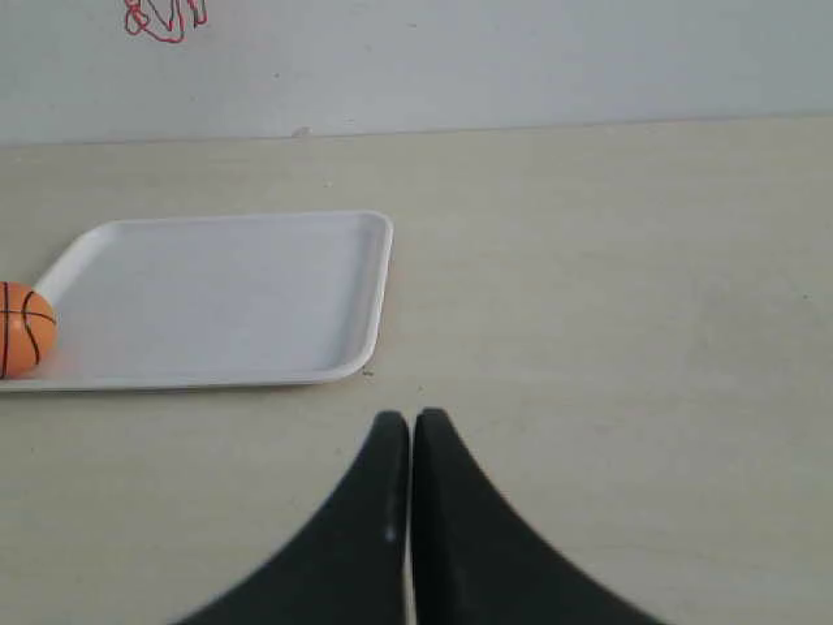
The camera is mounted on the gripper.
Right now, the orange ball at (x=27, y=315) is 360 mm from the gripper tips.
The off-center distance of the tray at (x=262, y=298) from the gripper centerline is 104 mm left.
Relative to the camera, the tray at (x=262, y=298) sits at a depth of 455 mm.
